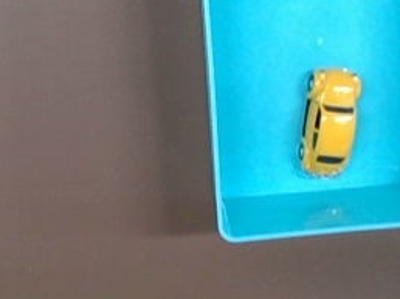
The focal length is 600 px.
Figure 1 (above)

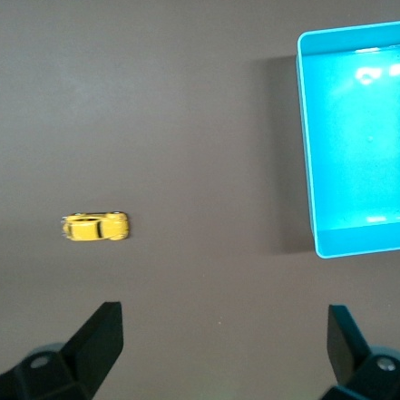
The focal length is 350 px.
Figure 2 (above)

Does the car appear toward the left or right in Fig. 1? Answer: right
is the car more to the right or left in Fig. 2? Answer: left
